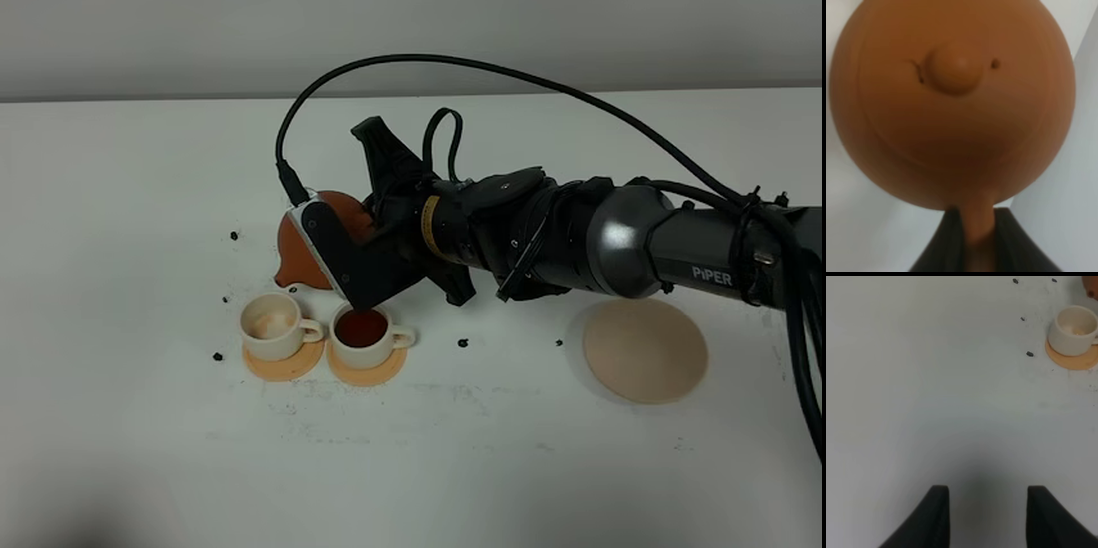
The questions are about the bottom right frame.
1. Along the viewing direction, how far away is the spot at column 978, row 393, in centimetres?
Approx. 42.7 centimetres.
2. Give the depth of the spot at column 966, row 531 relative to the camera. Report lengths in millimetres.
Approx. 325 millimetres.
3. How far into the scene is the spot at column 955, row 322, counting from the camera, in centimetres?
Approx. 51.2 centimetres.
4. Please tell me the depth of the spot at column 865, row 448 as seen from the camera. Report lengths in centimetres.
Approx. 38.3 centimetres.
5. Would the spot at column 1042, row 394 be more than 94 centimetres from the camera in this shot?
Nope.
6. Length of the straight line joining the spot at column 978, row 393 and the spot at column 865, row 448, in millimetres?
Approx. 176 millimetres.
